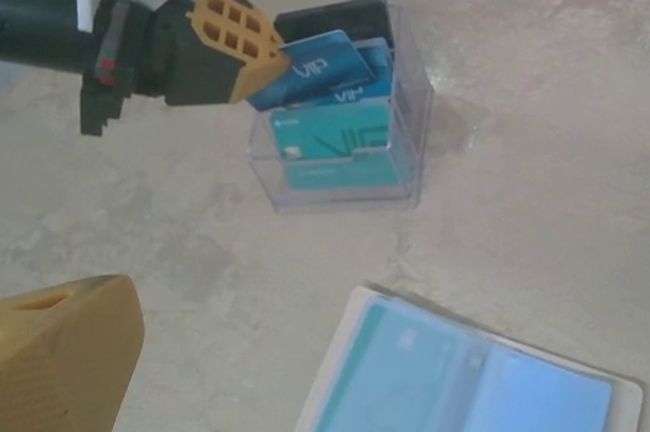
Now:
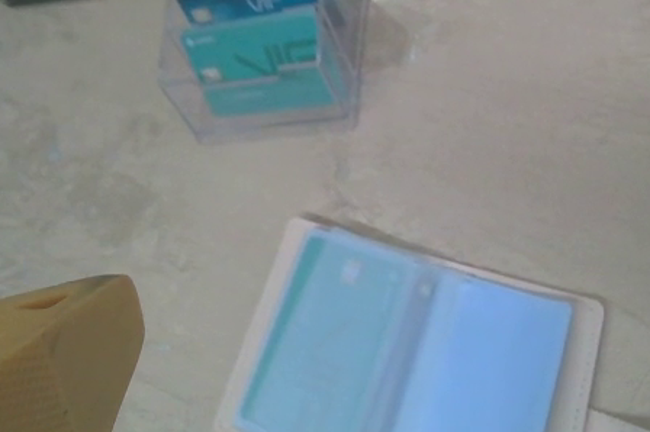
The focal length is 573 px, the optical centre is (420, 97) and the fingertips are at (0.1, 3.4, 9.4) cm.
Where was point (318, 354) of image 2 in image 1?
[374, 415]
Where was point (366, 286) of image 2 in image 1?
[420, 354]
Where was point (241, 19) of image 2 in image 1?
[324, 106]
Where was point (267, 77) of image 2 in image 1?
[342, 158]
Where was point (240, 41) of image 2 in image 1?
[320, 124]
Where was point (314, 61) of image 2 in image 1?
[384, 146]
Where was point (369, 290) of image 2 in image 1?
[423, 358]
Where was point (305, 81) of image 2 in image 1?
[375, 163]
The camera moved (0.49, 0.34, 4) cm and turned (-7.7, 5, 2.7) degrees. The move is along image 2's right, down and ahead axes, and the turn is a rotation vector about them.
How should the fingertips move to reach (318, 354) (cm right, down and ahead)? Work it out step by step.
In image 1: (374, 415)
Lens distortion: small
Without the rotation = (374, 415) rotated by (7.7, -5, -2.7) degrees = (340, 326)
Disparity in y = 326 - 354 = -28 px
Pixels from centre = 326 - 97 = 229 px
Depth = (focal length · move down - pixels from centre · move ahead) / disparity = (573 · 0.34 - 229 · 4) / (-28) = (194.82 - 916) / (-28) = -721.18 / (-28) = 25.8 cm
Right of the camera = (x - centre x) · depth / focal length = (318 - 420) · 25.8 / 573 = -4.6 cm
Down from the camera = (y - centre y) · depth / focal length = (354 - 97) · 25.8 / 573 = 11.6 cm
Offset = (right, down, depth) - fingertips = (-4.6, 11.6, 25.8) - (0.1, 3.4, 9.4) = (-4.7, 8.2, 16.4) cm
Between the fingers? no
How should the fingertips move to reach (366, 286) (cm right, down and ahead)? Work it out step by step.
In image 1: (420, 354)
Lens distortion: small
Without the rotation = (420, 354) rotated by (7.7, -5, -2.7) degrees = (381, 268)
Disparity in y = 268 - 286 = -18 px
Pixels from centre = 268 - 97 = 171 px
Depth = (focal length · move down - pixels from centre · move ahead) / disparity = (573 · 0.34 - 171 · 4) / (-18) = (194.82 - 684) / (-18) = -489.18 / (-18) = 27.2 cm
Right of the camera = (x - centre x) · depth / focal length = (366 - 420) · 27.2 / 573 = -2.6 cm
Down from the camera = (y - centre y) · depth / focal length = (286 - 97) · 27.2 / 573 = 9.0 cm
Offset = (right, down, depth) - fingertips = (-2.6, 9.0, 27.2) - (0.1, 3.4, 9.4) = (-2.7, 5.6, 17.8) cm
Between the fingers? no
